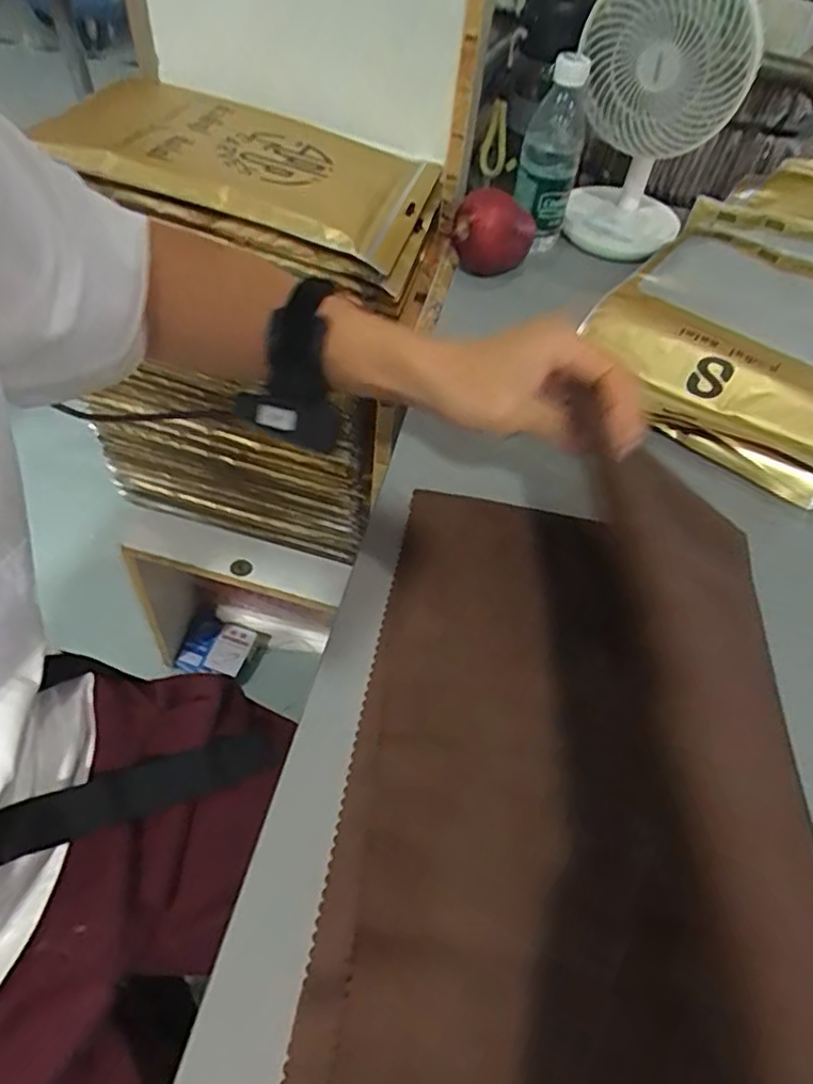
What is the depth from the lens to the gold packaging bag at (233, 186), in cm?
64.3
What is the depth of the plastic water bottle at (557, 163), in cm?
70.2
